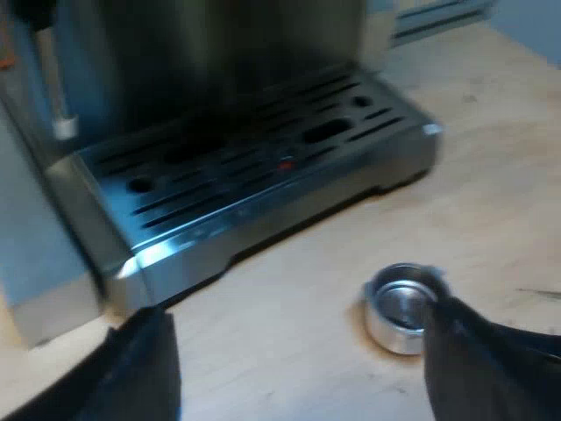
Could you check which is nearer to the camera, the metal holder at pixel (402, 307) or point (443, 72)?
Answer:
the metal holder at pixel (402, 307)
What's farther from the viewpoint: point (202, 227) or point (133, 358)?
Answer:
point (202, 227)
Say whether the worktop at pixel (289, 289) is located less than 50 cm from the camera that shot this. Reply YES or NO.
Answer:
YES
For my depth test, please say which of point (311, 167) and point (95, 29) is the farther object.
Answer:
point (311, 167)
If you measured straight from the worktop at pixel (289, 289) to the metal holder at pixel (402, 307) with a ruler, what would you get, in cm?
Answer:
approx. 8.8 cm
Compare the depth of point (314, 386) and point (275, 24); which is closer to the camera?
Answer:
point (314, 386)
